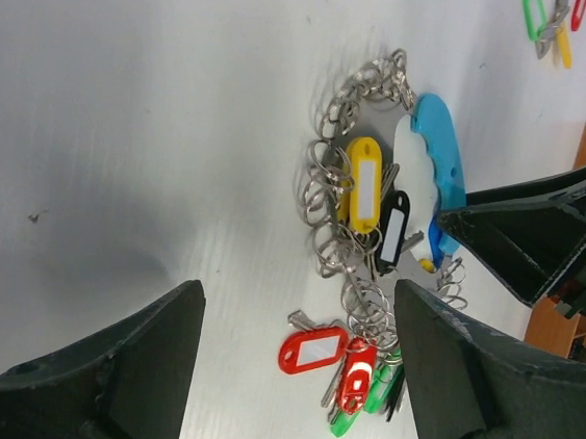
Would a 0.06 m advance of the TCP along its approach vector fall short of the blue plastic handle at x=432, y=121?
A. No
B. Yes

B

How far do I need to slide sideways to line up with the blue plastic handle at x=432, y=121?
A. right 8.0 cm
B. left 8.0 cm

A

